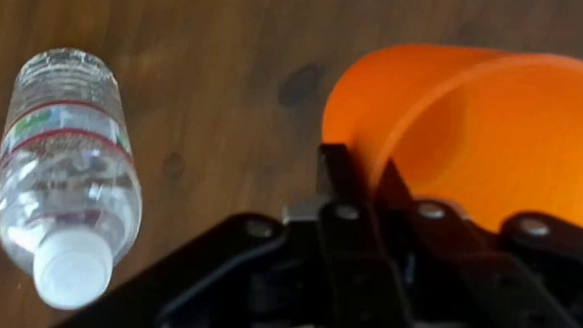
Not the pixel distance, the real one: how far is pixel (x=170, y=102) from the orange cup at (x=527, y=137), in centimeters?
28.5
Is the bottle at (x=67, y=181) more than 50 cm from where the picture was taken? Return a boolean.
False
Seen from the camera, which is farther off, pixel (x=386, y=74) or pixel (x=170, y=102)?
pixel (x=170, y=102)
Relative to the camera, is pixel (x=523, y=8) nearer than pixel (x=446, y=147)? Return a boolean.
False
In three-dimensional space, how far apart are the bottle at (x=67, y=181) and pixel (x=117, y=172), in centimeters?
2.3
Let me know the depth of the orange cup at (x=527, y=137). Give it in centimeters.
19.7
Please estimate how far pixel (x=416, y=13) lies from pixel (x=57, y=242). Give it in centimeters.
33.0
